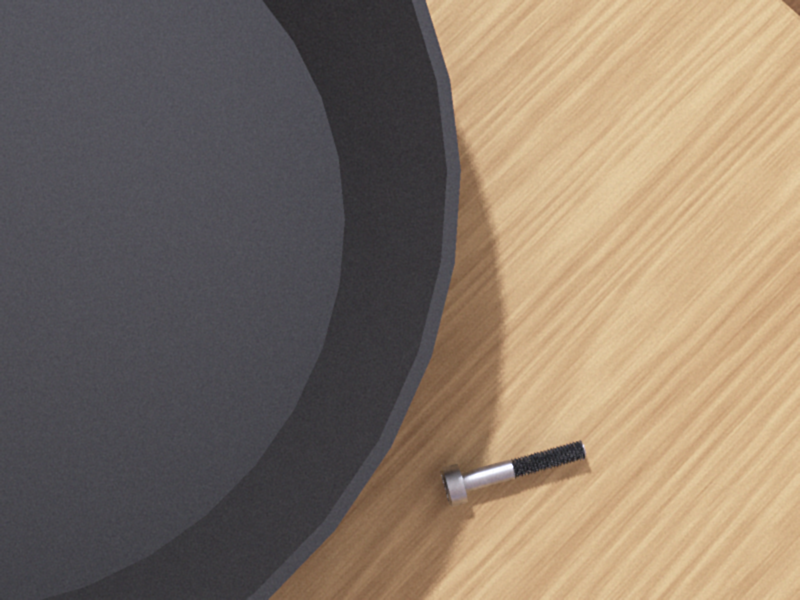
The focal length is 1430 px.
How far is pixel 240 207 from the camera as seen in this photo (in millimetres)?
353

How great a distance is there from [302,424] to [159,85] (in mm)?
94

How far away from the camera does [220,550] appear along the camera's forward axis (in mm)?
319

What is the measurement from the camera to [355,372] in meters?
0.325

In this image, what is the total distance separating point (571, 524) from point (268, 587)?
0.083m

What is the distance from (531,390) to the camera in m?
0.348

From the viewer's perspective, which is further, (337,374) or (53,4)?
(53,4)

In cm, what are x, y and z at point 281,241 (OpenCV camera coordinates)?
(-2.9, -1.4, 35.1)

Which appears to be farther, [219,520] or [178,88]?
[178,88]

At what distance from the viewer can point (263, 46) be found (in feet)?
1.185

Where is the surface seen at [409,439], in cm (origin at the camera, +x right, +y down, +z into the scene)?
(0.2, 3.4, 34.6)

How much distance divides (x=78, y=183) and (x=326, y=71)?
0.067 m

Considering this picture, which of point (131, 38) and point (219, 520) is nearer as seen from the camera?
point (219, 520)

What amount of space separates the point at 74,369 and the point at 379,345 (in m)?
0.078

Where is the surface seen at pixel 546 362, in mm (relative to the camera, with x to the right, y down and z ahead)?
(36, 15, 349)

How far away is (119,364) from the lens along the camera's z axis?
345mm

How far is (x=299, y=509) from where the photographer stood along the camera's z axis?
309mm

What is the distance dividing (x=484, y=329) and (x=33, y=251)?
11.2 centimetres

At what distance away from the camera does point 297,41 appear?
360mm

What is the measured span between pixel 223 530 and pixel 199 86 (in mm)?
112

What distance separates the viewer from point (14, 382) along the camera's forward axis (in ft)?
1.131
